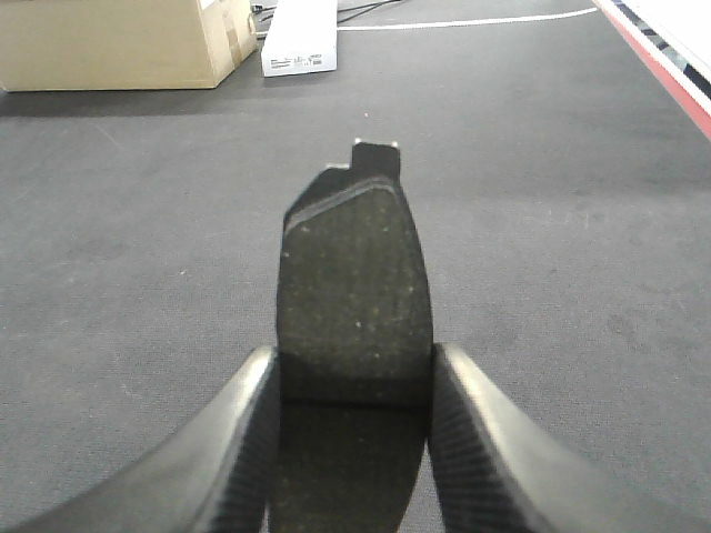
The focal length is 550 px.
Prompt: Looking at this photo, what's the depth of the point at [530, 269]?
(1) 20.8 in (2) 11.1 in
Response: (1) 20.8 in

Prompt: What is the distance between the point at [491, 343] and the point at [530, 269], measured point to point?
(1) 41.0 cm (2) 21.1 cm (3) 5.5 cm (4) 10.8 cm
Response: (4) 10.8 cm

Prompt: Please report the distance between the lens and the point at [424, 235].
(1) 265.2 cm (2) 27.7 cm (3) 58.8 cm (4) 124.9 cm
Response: (3) 58.8 cm

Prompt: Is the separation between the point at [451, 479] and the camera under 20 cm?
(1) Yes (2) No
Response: (1) Yes

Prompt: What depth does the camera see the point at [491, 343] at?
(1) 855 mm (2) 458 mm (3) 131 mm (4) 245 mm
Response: (2) 458 mm

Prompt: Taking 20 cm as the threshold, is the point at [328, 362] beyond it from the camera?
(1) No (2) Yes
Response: (1) No

